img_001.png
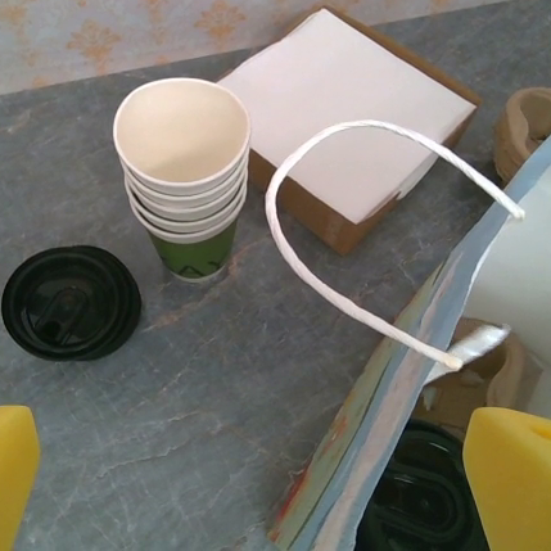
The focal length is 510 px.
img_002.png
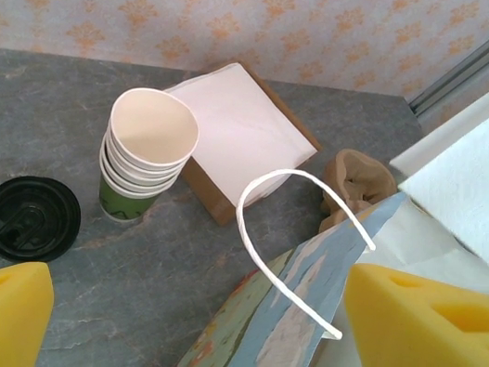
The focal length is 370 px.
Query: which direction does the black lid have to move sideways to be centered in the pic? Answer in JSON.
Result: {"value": "right"}
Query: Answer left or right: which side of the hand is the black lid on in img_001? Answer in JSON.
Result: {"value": "left"}
